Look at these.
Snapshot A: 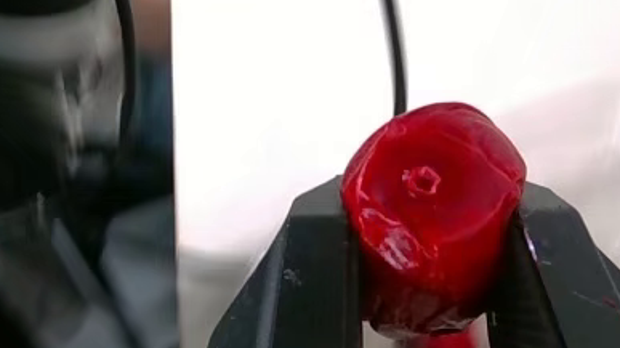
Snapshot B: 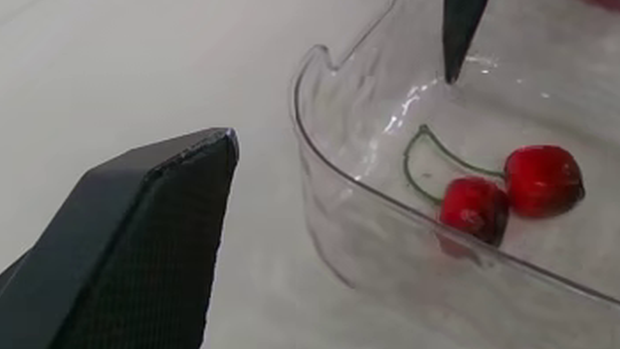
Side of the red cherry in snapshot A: right.
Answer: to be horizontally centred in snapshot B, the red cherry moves left.
